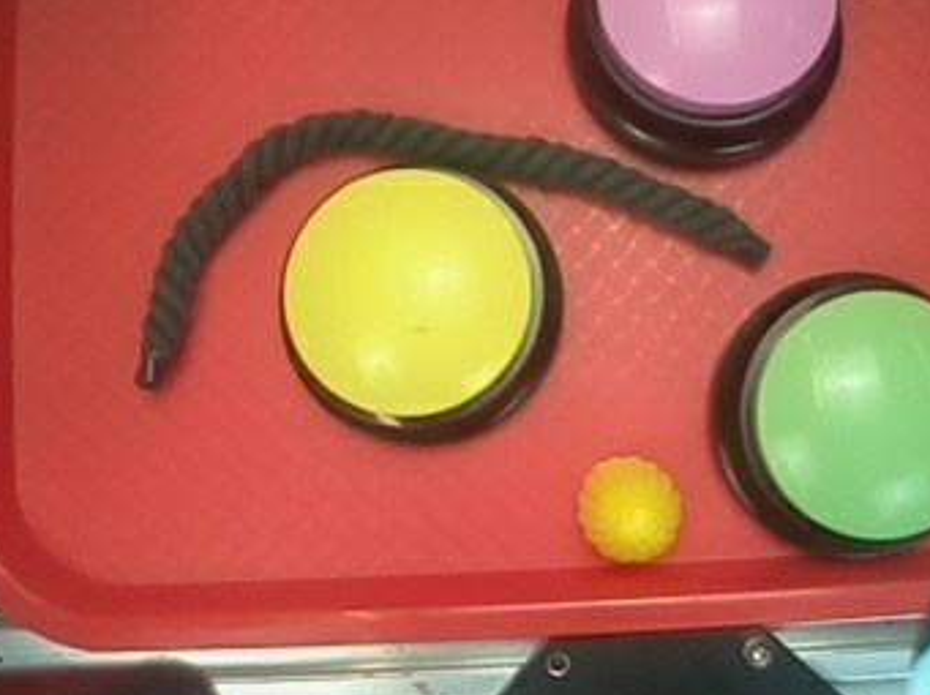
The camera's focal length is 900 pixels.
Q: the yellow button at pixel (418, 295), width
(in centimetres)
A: About 7.2 centimetres across.
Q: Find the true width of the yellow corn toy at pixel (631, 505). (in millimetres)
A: My estimate is 30 millimetres.
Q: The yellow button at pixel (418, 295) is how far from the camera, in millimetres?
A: The yellow button at pixel (418, 295) sits about 251 millimetres away.
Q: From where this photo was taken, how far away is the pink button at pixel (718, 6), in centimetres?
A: Its depth is about 26.2 centimetres.
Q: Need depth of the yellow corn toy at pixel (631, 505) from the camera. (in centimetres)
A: Its depth is about 26.0 centimetres.
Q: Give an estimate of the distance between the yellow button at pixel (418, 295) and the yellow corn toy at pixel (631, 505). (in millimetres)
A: It comes to 85 millimetres.
